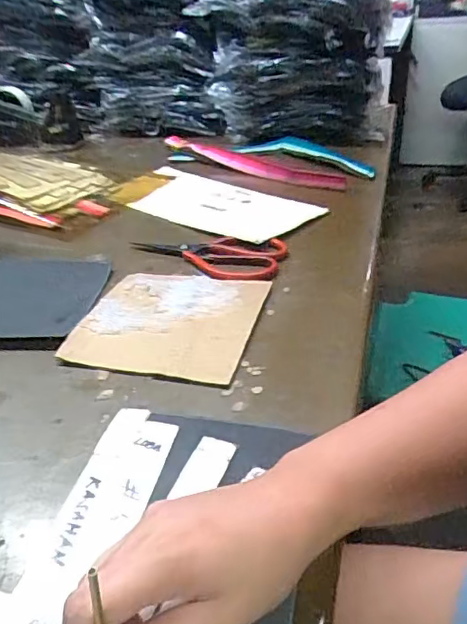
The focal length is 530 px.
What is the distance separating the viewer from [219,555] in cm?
21.3

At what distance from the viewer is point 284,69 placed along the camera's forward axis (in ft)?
2.896

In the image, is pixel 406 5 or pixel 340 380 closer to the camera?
pixel 340 380

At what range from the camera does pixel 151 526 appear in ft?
0.719

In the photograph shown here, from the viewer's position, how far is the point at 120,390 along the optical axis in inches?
16.39

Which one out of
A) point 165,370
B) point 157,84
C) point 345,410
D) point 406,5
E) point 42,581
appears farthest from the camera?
point 406,5

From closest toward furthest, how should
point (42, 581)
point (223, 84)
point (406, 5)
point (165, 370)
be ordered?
1. point (42, 581)
2. point (165, 370)
3. point (223, 84)
4. point (406, 5)

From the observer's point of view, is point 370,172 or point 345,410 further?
point 370,172

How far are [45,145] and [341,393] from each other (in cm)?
90.3

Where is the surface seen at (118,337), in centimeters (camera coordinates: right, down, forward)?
(-10.3, 2.3, 47.2)

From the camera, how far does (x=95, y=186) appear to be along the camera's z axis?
81.4 cm

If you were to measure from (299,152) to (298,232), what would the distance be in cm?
31.1

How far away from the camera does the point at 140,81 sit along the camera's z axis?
1.050 metres

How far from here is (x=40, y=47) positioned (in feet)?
3.558

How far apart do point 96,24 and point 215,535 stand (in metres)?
1.049

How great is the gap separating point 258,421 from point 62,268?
31.6cm

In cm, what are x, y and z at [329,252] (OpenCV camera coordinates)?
(10.9, -6.8, 60.3)

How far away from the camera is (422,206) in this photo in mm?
2766

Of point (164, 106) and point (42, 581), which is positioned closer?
point (42, 581)

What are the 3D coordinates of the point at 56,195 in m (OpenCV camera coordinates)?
(-0.256, -0.169, 0.761)

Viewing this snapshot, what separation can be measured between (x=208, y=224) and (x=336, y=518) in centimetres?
54.9

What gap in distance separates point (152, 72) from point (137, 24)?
8.4 cm

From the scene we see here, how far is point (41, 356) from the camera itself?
460 millimetres
